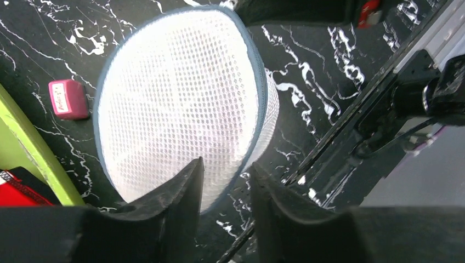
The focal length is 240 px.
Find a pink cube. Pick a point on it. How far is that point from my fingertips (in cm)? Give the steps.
Where the fingertips would meet: at (225, 163), depth ≈ 14.9 cm
Pink cube: at (65, 89), depth ≈ 24.0 cm
Ahead = object depth − fingertip depth = 24.0 − 14.9 = 9.1 cm
Right of the fingertips ≈ -16.4 cm
Down from the fingertips ≈ -6.5 cm
Straight-line distance = √(ahead² + right² + down²) = √(9.1² + (-16.4)² + (-6.5)²) = 19.8 cm
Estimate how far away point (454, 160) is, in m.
0.458
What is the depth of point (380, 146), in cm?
39.7
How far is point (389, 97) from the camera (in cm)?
39.6
